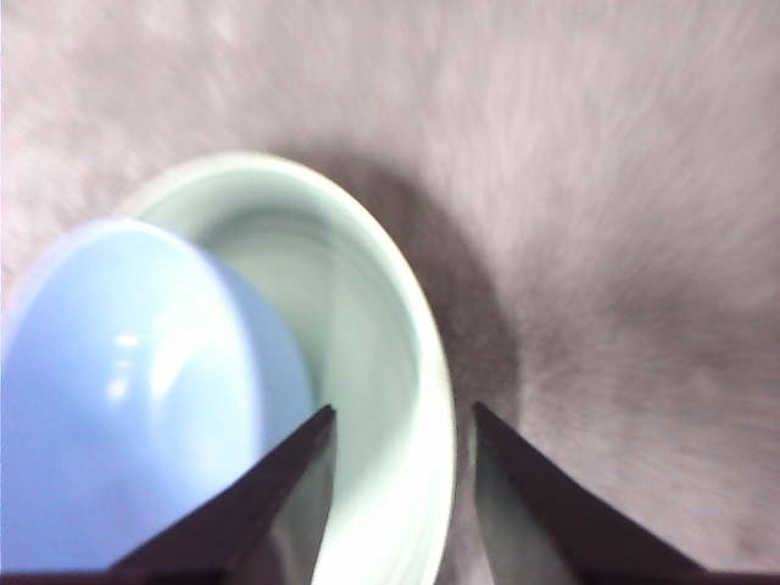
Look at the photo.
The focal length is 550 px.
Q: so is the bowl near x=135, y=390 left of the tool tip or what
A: Yes
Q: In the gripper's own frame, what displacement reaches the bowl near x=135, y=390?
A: Left by 10.7cm / down by 4.6cm / forward by 8.9cm
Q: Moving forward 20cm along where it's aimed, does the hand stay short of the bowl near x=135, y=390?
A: No
